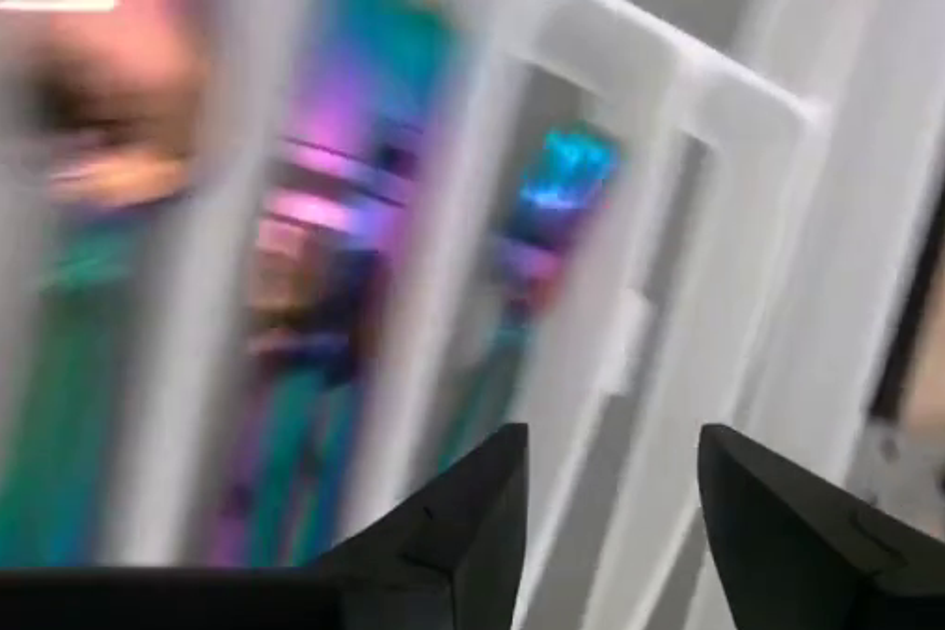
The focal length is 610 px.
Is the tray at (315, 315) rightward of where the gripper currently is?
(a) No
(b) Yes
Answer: a
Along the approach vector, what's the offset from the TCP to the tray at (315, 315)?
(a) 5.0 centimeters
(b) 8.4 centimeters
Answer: b
